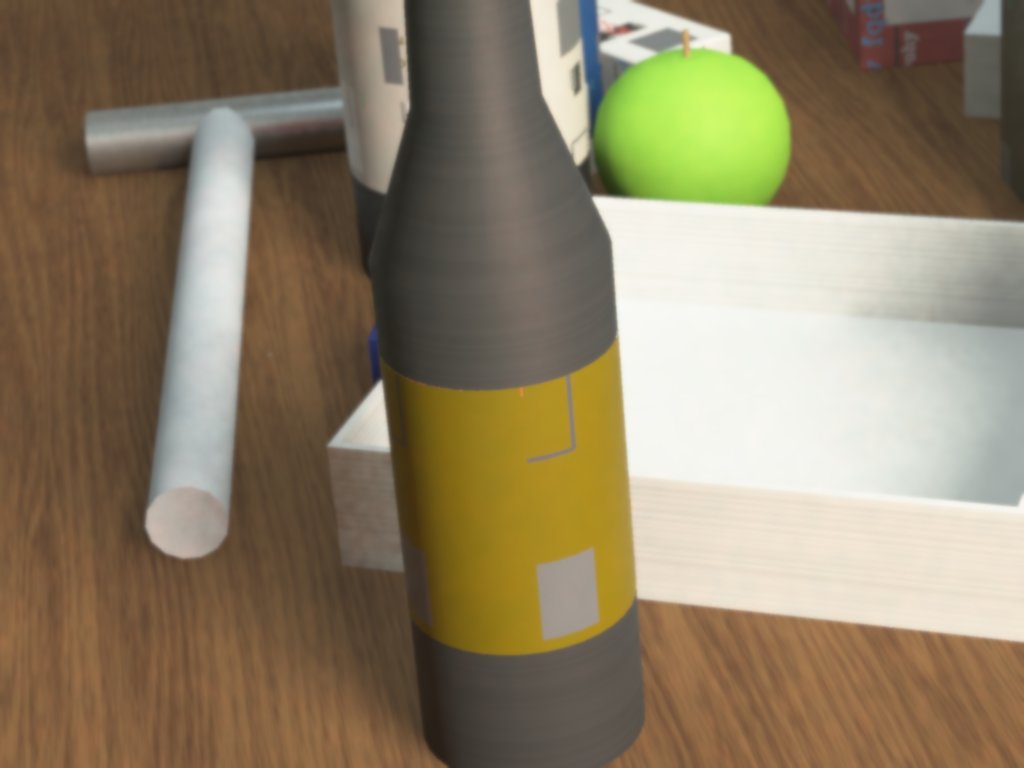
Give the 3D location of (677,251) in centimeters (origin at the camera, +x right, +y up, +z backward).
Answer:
(5.7, 4.6, -91.4)

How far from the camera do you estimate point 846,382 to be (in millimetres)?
860

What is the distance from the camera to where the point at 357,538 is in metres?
0.782

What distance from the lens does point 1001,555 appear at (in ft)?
2.334

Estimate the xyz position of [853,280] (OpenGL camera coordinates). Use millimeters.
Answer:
(116, 35, -897)

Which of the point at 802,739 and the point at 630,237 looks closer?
the point at 802,739

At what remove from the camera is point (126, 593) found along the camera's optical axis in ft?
2.571

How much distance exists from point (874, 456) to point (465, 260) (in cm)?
23.8

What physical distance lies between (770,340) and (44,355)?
25.7 centimetres

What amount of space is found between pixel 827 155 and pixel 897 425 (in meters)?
0.234

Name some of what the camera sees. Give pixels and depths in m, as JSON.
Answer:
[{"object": "hammer", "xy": [207, 279], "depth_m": 0.920}]

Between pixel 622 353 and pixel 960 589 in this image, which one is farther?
pixel 622 353

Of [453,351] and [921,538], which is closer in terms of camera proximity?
[453,351]

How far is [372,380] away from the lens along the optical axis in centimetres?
89.7

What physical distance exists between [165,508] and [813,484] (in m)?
0.196

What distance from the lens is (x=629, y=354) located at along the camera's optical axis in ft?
2.924

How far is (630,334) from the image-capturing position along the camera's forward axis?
0.905m

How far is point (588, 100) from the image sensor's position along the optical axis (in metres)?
1.029
